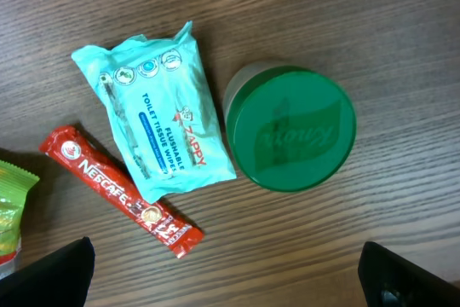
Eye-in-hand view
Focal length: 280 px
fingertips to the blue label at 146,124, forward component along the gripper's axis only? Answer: 0.114 m
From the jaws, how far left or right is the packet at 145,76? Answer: 0.054 m left
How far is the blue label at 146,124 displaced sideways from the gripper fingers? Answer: 0.057 m left
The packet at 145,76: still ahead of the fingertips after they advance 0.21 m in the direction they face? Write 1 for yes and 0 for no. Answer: 0
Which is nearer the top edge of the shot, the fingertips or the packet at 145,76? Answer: the packet at 145,76
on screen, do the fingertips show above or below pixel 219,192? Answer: below
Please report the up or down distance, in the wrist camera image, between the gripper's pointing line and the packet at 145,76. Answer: 0.042 m up
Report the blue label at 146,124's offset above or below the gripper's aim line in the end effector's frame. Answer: 0.008 m up
